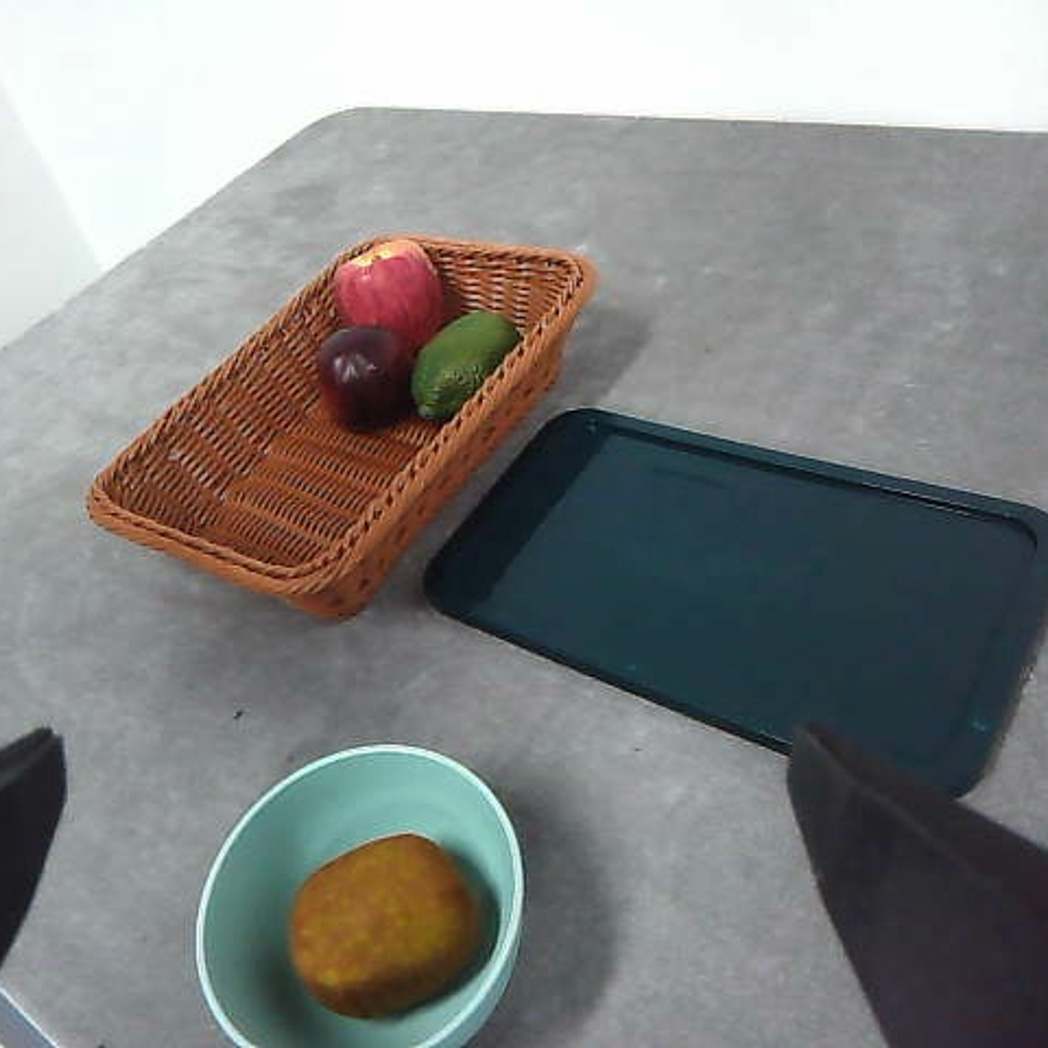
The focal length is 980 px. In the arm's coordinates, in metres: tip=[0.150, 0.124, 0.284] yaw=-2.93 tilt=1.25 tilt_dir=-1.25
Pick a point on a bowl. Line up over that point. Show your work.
Bowl: pixel (258, 876)
Spot straight below the gripper: below the picture
Error right in the picture ~ -0.132 m
Error up in the picture ~ 0.123 m
Picture right, in the arm's axes = (cos(yaw), sin(yaw)) = (cos(-2.93), sin(-2.93)) = (-0.978, -0.210)
Picture up, in the arm's axes = (-sin(yaw), cos(yaw)) = (0.210, -0.978)
Move = error right * picture right + error up * picture up = -0.132 * (-0.978, -0.210) + 0.123 * (0.210, -0.978) = (0.155, -0.093) m
New position = tip + move = (0.150, 0.124) + (0.155, -0.093) = (0.305, 0.031) m
Length of the move = sqrt(0.155**2 + (-0.093)**2) = 0.181 m
Lined up before moving (within 0.02 m)? 0.181 >= 0.02, so no
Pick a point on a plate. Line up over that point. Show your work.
Plate: pixel (758, 592)
Spot straight below the gripper: below the picture
Error right in the picture ~ 0.082 m
Error up in the picture ~ 0.252 m
Picture right, in the arm's axes = (cos(yaw), sin(yaw)) = (cos(-2.93), sin(-2.93)) = (-0.978, -0.210)
Picture up, in the arm's axes = (-sin(yaw), cos(yaw)) = (0.210, -0.978)
Move = error right * picture right + error up * picture up = 0.082 * (-0.978, -0.210) + 0.252 * (0.210, -0.978) = (-0.027, -0.264) m
New position = tip + move = (0.150, 0.124) + (-0.027, -0.264) = (0.123, -0.140) m
Length of the move = sqrt((-0.027)**2 + (-0.264)**2) = 0.265 m
Lined up before moving (within 0.02 m)? 0.265 >= 0.02, so no
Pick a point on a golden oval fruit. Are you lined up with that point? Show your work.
Golden oval fruit: pixel (389, 924)
Spot straight below the gripper: below the picture
Error right in the picture ~ -0.080 m
Error up in the picture ~ 0.096 m
Picture right, in the arm's axes = (cos(yaw), sin(yaw)) = (cos(-2.93), sin(-2.93)) = (-0.978, -0.210)
Picture up, in the arm's axes = (-sin(yaw), cos(yaw)) = (0.210, -0.978)
Move = error right * picture right + error up * picture up = -0.080 * (-0.978, -0.210) + 0.096 * (0.210, -0.978) = (0.098, -0.077) m
New position = tip + move = (0.150, 0.124) + (0.098, -0.077) = (0.248, 0.047) m
Length of the move = sqrt(0.098**2 + (-0.077)**2) = 0.125 m
Lined up (within 0.02 m)? 0.125 >= 0.02, so no
